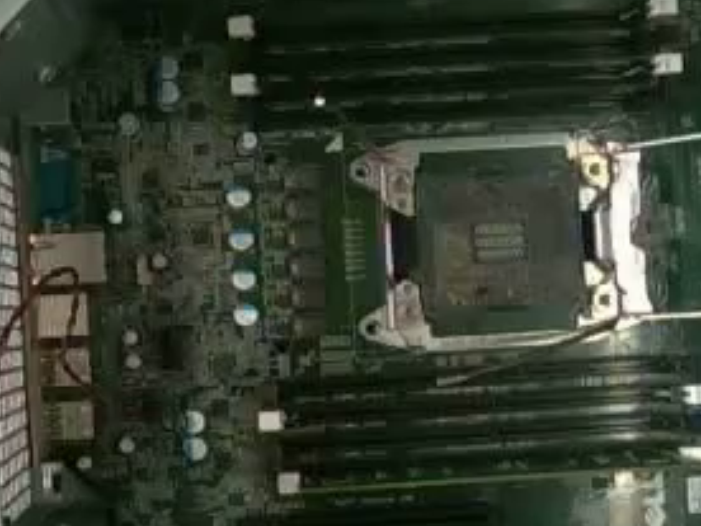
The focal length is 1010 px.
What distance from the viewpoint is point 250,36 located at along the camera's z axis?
34.6cm

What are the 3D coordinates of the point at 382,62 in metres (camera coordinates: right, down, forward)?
(0.011, -0.072, 0.366)

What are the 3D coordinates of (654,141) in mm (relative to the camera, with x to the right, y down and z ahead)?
(104, -42, 362)

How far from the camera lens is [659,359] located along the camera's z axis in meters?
0.372

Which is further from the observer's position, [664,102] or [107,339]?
[664,102]

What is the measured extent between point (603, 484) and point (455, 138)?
0.441 feet

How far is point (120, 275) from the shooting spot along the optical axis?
0.351m

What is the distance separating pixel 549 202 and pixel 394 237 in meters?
0.057

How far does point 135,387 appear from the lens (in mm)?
347

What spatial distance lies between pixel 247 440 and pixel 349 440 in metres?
0.036

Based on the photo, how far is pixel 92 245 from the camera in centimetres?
32.2

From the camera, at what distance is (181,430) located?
350mm

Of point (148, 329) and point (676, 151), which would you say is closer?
point (148, 329)

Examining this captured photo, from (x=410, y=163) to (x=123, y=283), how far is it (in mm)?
111

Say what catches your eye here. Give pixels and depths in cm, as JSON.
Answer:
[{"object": "black socket", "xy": [486, 247], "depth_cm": 36.7}]

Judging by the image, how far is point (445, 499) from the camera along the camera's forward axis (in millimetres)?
362

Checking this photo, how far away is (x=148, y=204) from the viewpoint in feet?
1.162
